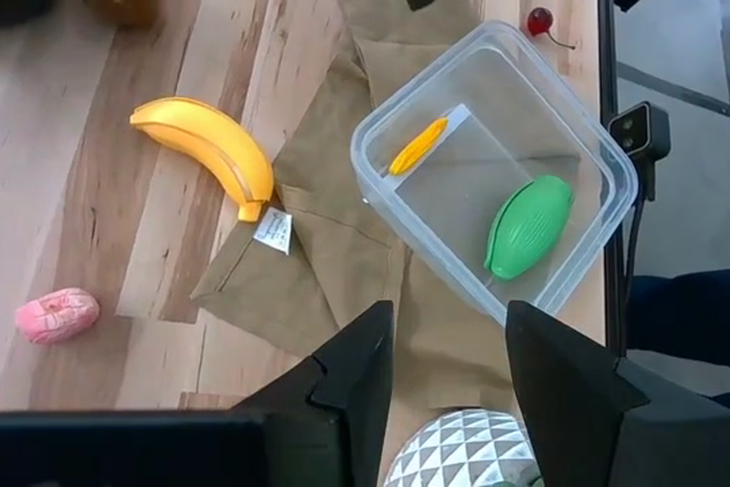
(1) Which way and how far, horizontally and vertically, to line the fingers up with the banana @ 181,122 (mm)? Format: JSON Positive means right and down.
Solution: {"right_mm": -156, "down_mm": -36}
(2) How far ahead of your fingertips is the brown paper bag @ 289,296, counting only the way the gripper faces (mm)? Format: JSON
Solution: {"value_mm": 165}
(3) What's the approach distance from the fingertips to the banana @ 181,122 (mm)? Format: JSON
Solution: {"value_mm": 180}
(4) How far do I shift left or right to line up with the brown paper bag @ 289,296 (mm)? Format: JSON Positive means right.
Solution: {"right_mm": -96}
